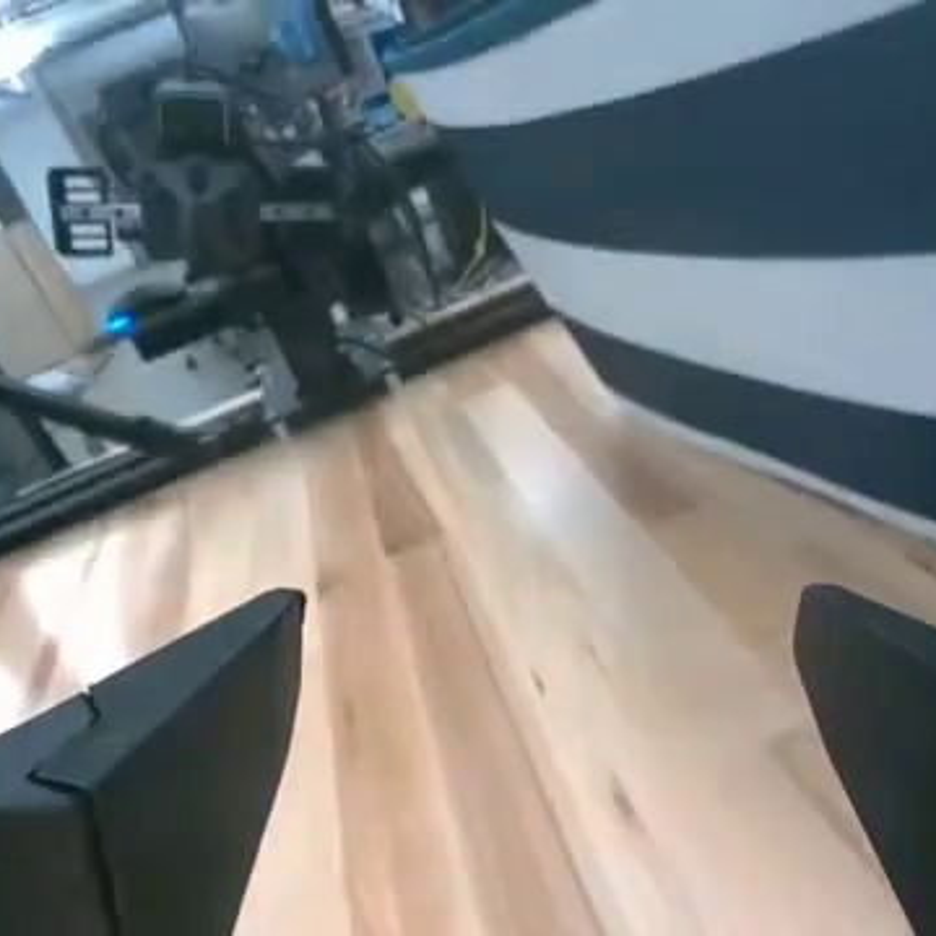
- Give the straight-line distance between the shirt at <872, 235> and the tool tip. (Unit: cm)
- 18.2 centimeters
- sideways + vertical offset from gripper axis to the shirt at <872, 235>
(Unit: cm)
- right: 10.1 centimeters, up: 3.6 centimeters
